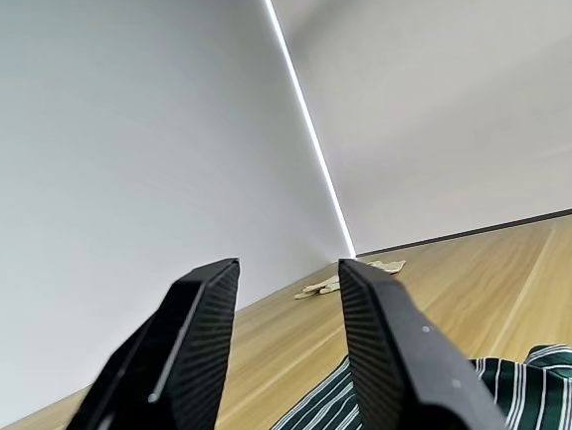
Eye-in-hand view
Input: Find the distance between the surface at (40, 203) and the surface at (476, 23).
Output: I'd say 44.6 inches.
Input: Can you tell how far the surface at (461, 240) is from the camera?
Output: 34.5 inches or so.
Input: The surface at (500, 346): less than 20 inches from camera?
Output: Yes
